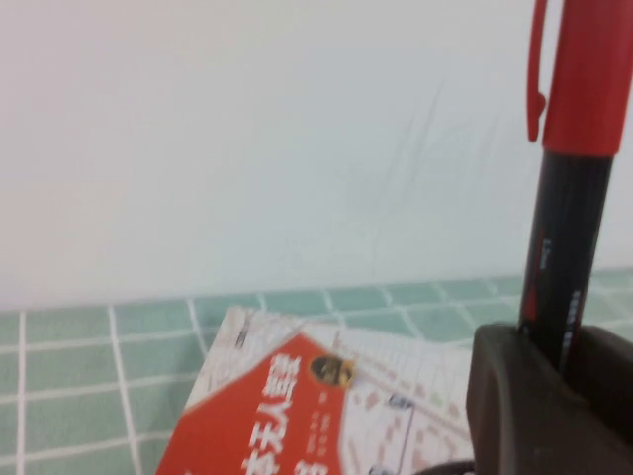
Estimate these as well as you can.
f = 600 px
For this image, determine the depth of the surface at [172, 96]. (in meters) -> 0.33 meters.
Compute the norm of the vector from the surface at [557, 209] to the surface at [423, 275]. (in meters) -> 0.39 meters.
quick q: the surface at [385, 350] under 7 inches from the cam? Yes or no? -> No.
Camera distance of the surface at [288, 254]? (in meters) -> 0.42 meters.
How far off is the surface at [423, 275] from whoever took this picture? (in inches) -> 19 inches.
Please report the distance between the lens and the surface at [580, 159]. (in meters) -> 0.09 meters.
